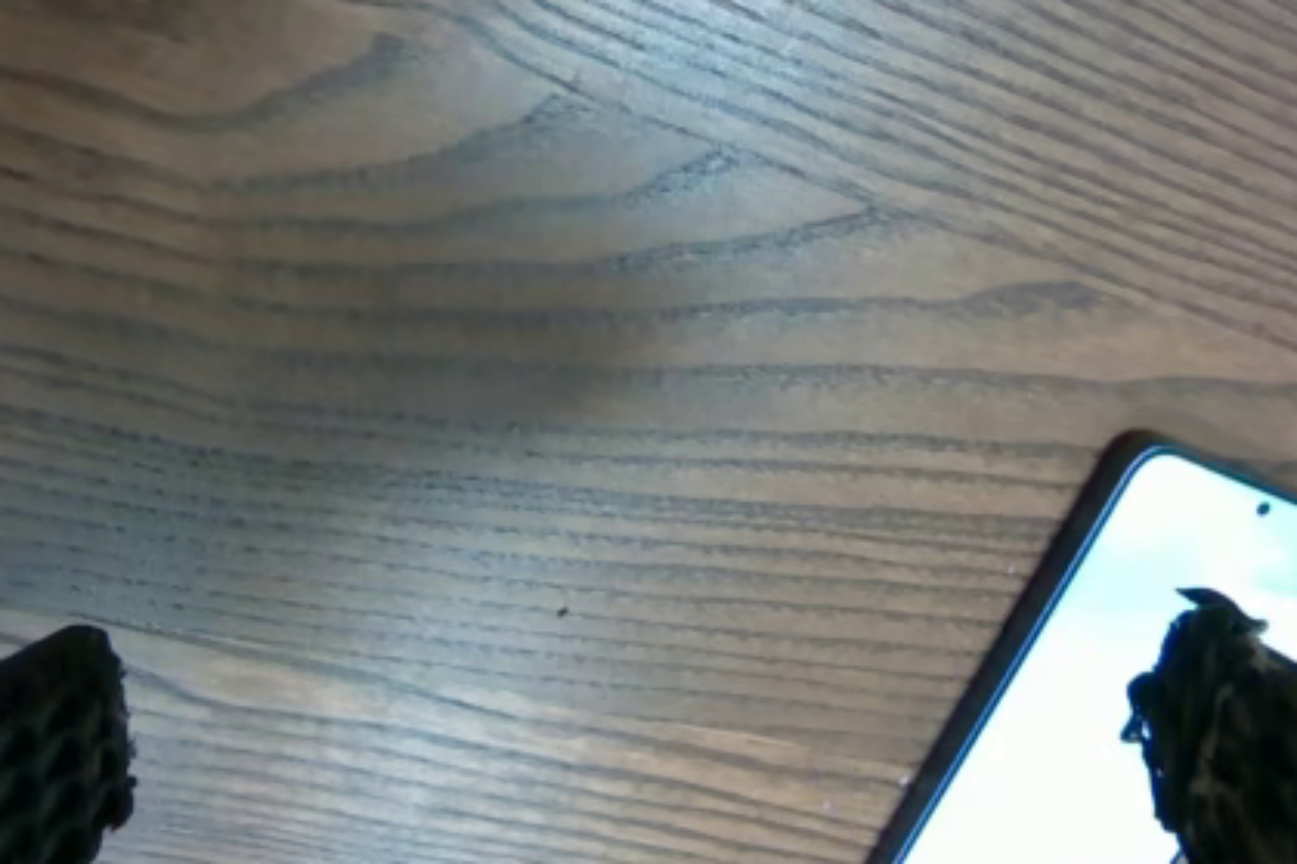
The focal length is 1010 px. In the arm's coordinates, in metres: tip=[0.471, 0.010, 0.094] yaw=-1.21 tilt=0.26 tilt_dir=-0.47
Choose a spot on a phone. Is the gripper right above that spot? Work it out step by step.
Phone: at (1029, 809)
Where the gripper would land: (503, 360)
Error right in the image ≈ 0.123 m
Error up in the image ≈ -0.118 m
Image right, in the arm's axes = (cos(yaw), sin(yaw)) = (cos(-1.21), sin(-1.21)) = (0.353, -0.936)
Image up, in the arm's axes = (-sin(yaw), cos(yaw)) = (0.936, 0.353)
Move = error right × image right + error up × image up = 0.123 × (0.353, -0.936) + (-0.118) × (0.936, 0.353) = (-0.067, -0.157) m
Target = tip + move = (0.471, 0.010) + (-0.067, -0.157) = (0.404, -0.147) m
Length of the move = √((-0.067)² + (-0.157)²) = 0.171 m
Lined up (within 0.02 m)? 0.171 ≥ 0.02, so no
